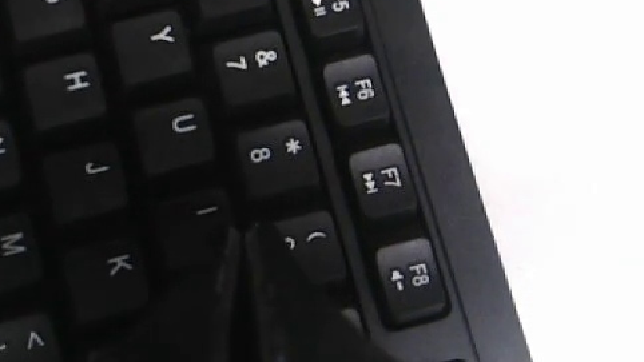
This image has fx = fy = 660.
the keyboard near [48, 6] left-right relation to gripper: Left.
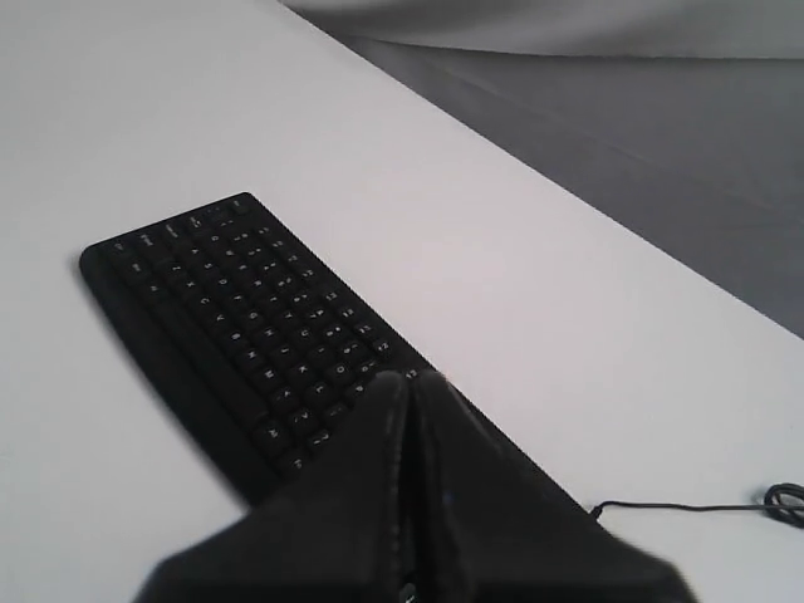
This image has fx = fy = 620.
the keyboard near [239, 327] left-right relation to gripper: Left.
